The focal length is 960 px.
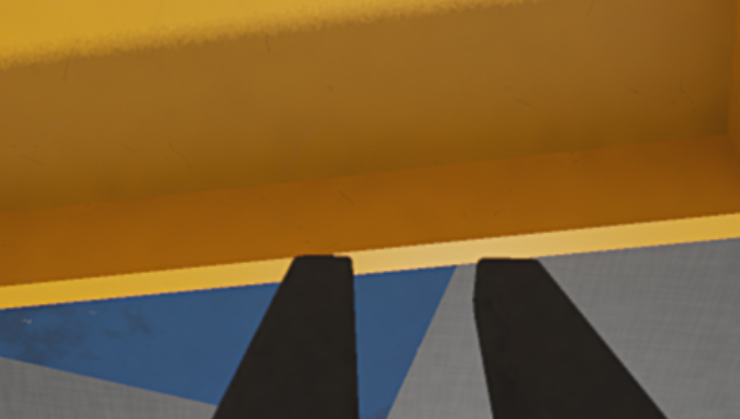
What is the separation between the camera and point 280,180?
0.243m

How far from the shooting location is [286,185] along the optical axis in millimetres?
242

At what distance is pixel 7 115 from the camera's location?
23.1cm

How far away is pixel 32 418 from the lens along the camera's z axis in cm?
30.0

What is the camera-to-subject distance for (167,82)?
22.6 cm

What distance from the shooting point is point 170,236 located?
230 millimetres

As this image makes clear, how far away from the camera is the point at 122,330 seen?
276mm

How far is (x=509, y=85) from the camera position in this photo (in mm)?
228

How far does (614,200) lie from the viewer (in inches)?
8.67
